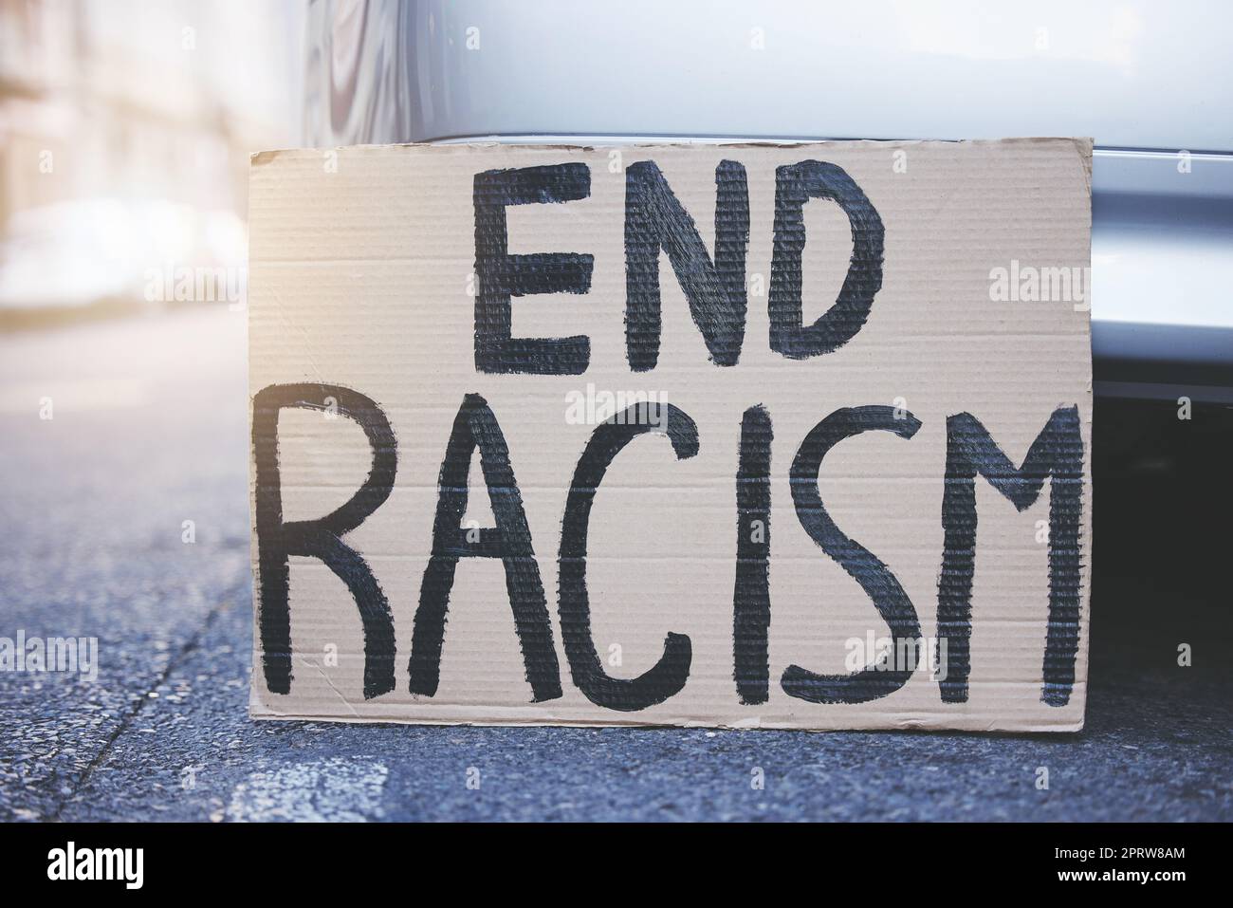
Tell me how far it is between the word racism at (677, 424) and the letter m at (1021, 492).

24.7 cm

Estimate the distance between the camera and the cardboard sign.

116.1 cm

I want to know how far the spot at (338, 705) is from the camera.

118.1 cm

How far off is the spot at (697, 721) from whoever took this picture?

116.4 cm

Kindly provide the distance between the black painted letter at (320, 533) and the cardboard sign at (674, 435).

26.5 cm

